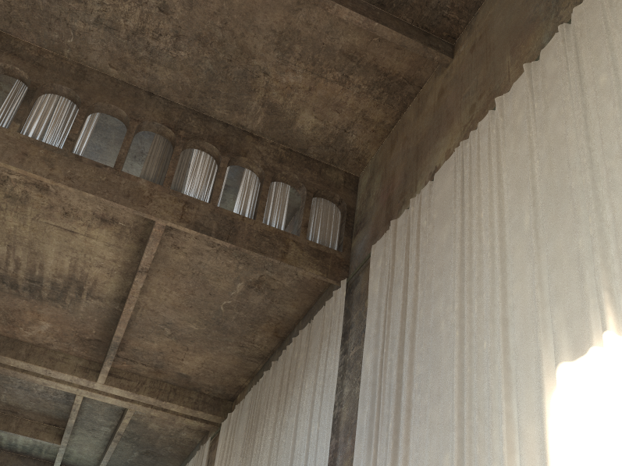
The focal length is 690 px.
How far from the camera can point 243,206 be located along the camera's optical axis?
1323 cm

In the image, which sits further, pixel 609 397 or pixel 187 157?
pixel 187 157

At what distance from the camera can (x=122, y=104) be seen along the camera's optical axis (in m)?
13.0

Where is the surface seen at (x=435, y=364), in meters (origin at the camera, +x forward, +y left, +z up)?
(8.00, -1.47, -1.55)

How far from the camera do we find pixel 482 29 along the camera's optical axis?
11.0 metres

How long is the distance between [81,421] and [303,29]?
1439cm

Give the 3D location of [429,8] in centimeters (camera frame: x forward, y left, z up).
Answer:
(1152, -187, 349)

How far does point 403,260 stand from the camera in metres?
10.1

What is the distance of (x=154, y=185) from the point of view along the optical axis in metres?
12.2

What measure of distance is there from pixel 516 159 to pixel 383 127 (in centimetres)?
556

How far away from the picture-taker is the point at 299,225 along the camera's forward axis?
1323cm

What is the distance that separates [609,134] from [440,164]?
411 cm

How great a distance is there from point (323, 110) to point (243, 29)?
2.09 metres

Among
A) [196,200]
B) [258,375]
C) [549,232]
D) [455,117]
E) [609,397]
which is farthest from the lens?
[258,375]

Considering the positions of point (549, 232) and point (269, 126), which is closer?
point (549, 232)

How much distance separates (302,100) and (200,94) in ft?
6.27

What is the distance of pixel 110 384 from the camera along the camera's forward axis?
1730cm

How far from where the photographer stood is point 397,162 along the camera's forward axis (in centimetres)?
1249

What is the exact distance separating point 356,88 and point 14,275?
822 centimetres

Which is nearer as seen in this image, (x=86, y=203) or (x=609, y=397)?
(x=609, y=397)

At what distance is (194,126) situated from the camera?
13.4 meters

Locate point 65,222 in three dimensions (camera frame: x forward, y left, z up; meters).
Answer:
(13.16, 4.66, 0.18)

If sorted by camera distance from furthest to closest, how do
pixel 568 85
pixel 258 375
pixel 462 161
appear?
pixel 258 375
pixel 462 161
pixel 568 85
